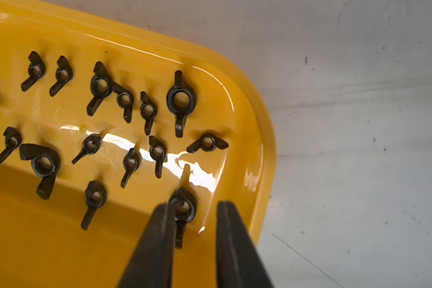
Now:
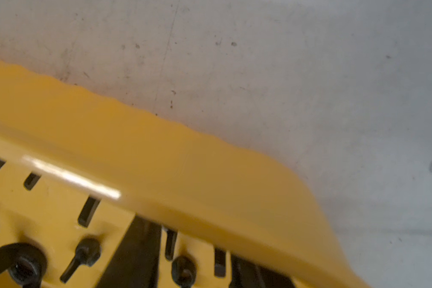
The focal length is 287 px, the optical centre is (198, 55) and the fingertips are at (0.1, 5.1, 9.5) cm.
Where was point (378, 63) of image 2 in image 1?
out of view
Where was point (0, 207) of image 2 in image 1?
[28, 121]
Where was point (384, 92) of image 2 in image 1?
[273, 16]
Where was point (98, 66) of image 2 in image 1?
[100, 13]
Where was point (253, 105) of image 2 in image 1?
[199, 30]
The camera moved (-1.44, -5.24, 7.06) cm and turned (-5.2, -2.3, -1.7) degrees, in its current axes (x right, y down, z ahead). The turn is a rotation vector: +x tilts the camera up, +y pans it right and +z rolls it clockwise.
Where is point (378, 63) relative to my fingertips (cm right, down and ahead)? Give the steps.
Same point in image 1: out of view, so can't triangulate
Estimated depth ≈ 11.0 cm
Right of the camera = (x - centre x) · depth / focal length = (378 - 198) · 11.0 / 287 = 6.9 cm
Down from the camera = (y - centre y) · depth / focal length = (63 - 55) · 11.0 / 287 = 0.3 cm
Offset = (right, down, depth) - fingertips = (6.9, 0.3, 11.0) - (0.1, 5.1, 9.5) = (6.8, -4.8, 1.5) cm
Is that point where the fingertips would close? no
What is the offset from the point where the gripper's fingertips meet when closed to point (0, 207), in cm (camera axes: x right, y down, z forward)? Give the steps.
Same point in image 1: (28, 121)
Lens distortion: small
Without the rotation = (28, 121) rotated by (5.2, 2.3, 1.7) degrees = (44, 88)
Shift in y = 88 - 207 = -119 px
Pixels from centre = 88 - 55 = 33 px
Depth = (focal length · move down - pixels from centre · move ahead) / shift = (287 · (-5.24) - 33 · 7.06) / (-119) = (-1503.88 - 232.98) / (-119) = -1736.86 / (-119) = 14.6 cm
Right of the camera ≈ -10.1 cm
Down from the camera ≈ 7.2 cm
Offset = (right, down, depth) - fingertips = (-10.1, 7.2, 14.6) - (0.1, 5.1, 9.5) = (-10.2, 2.1, 5.1) cm
Is that point where the fingertips would close? no
